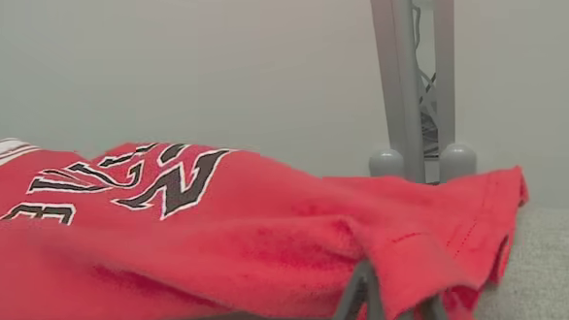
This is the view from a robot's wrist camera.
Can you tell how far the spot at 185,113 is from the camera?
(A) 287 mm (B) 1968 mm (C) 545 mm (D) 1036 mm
C
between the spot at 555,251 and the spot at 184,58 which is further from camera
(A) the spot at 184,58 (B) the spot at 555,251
A
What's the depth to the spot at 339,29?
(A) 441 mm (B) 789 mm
A
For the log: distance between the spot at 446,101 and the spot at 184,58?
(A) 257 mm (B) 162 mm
A
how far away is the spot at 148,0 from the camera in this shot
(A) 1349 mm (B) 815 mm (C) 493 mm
C
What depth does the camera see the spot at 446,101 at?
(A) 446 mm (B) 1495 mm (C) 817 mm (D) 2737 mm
A
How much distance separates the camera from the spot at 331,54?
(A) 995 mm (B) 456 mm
B
